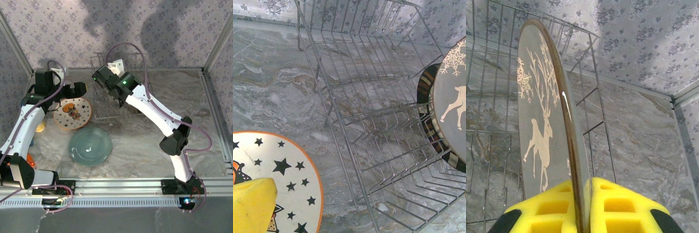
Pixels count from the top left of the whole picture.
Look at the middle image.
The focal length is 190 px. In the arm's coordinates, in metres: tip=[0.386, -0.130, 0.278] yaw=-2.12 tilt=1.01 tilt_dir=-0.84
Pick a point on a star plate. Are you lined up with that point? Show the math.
Star plate: at (283, 170)
Spot straight below the gripper: (303, 209)
Offset right in the picture ≈ -0.040 m
Offset up in the picture ≈ 0.055 m
Picture right, in the arm's axes = (cos(yaw), sin(yaw)) = (cos(-2.12), sin(-2.12)) = (-0.522, -0.853)
Picture up, in the arm's axes = (-sin(yaw), cos(yaw)) = (0.853, -0.522)
Move = offset right × picture right + offset up × picture up = -0.040 × (-0.522, -0.853) + 0.055 × (0.853, -0.522) = (0.068, 0.005) m
New position = tip + move = (0.386, -0.130) + (0.068, 0.005) = (0.454, -0.125) m
Distance to move = √(0.068² + 0.005²) = 0.068 m
Lined up (within 0.02 m)? 0.068 ≥ 0.02, so no
